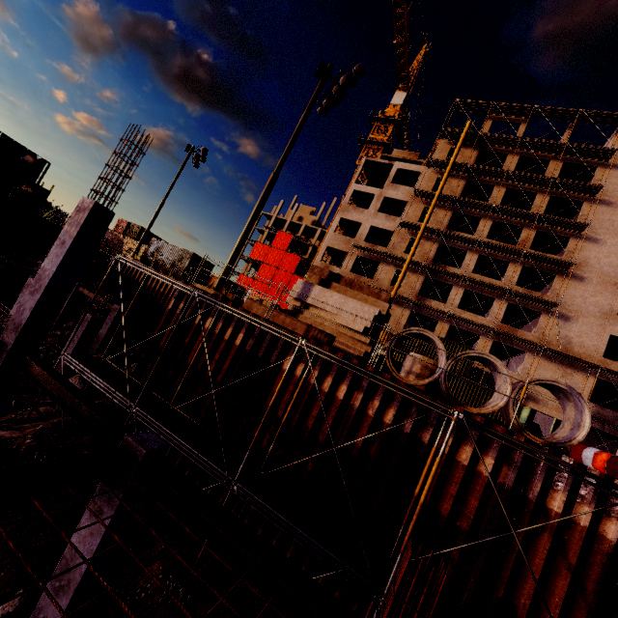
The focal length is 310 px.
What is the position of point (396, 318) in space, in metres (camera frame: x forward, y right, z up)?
(32.78, 9.27, -0.97)

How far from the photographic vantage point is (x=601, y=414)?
2553cm

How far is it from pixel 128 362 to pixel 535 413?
39399 millimetres

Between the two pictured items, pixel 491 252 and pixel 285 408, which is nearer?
pixel 285 408

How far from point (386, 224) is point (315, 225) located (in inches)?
1503

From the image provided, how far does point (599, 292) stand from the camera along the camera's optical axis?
27.8m

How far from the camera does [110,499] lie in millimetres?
5566

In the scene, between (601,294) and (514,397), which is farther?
(601,294)

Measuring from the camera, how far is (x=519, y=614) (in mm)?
6730

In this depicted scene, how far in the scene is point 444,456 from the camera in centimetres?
791

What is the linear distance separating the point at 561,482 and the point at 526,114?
40486 mm

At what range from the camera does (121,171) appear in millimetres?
8312

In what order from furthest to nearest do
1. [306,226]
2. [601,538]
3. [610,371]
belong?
1. [306,226]
2. [610,371]
3. [601,538]

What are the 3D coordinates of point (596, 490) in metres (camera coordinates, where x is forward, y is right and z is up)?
(6.85, 6.37, -4.01)

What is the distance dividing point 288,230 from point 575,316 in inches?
2280

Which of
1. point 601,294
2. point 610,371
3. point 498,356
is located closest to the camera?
point 610,371

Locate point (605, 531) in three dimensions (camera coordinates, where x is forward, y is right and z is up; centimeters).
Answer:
(668, 642, -481)

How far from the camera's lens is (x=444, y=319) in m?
31.2

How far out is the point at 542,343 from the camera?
28109 mm

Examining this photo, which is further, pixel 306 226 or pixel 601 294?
pixel 306 226

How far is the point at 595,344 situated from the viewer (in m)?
26.9

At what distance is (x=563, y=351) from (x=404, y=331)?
26.8 metres

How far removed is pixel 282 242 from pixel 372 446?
2398 inches
